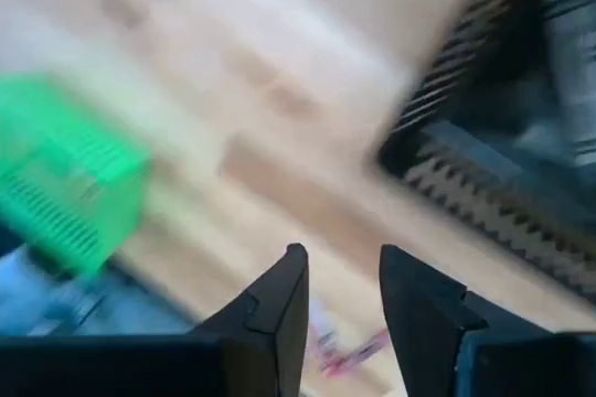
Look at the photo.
You're trying to reach the green tray at <43, 166>. Move left or right?
a. right
b. left
b.
How far ahead of your fingertips is the black tray at <507, 188>, counting only the way the gripper faces?
a. 6.0 in
b. 3.1 in
b.
how far in front of the tool tip is the green tray at <43, 166>, along the approach
a. 9.0 in
b. 17.5 in
a.
Does reaching the black tray at <507, 188> mean moving the hand left or right?
a. right
b. left
a.
